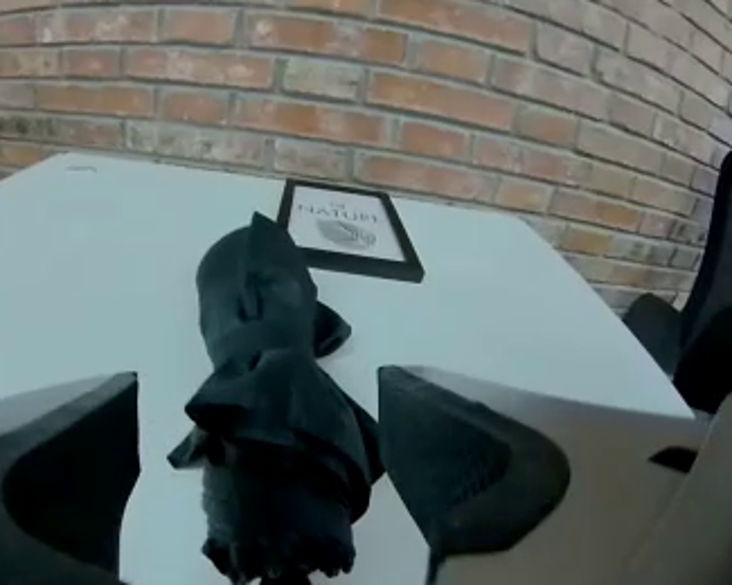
Let me check the distance from the spot at pixel (x=350, y=43) to the spot at pixel (x=21, y=255). (Unit: mm) Digits only.
Answer: 462
what depth is the spot at pixel (x=350, y=43) at
(Unit: mm) Digits only.
Answer: 377
How far is the spot at pixel (x=483, y=232) from me, looking through this camera? (Unit: mm) Digits only.
Answer: 478
Tell me how far into the scene the spot at pixel (x=21, y=255) sits, measured from the camera. (Unit: mm) Digits only.
Answer: 204
depth of the spot at pixel (x=176, y=475)
(Unit: mm) Digits only.
Answer: 148
what's the real distance the spot at pixel (x=415, y=25) to the spot at pixel (x=393, y=82)
(Unit: mm) Digits only.
Answer: 83
Which is nearer in depth, the spot at pixel (x=390, y=257) or the spot at pixel (x=393, y=82)?
Answer: spot at pixel (x=390, y=257)
